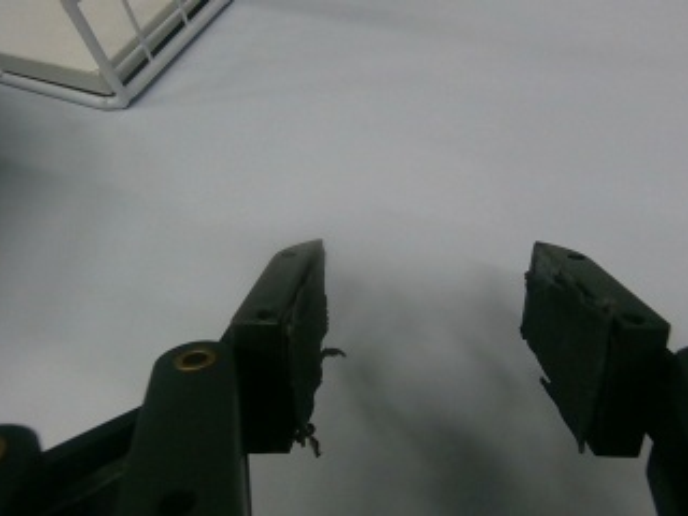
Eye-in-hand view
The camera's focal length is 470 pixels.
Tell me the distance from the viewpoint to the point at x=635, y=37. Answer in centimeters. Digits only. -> 18.4
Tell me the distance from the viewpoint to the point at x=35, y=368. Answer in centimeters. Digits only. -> 12.9
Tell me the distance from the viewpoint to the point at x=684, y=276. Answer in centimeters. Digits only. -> 12.6
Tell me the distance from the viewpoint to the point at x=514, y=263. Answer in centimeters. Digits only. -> 13.3
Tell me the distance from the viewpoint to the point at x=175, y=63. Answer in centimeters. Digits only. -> 19.5
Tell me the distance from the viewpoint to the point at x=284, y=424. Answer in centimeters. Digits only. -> 7.4
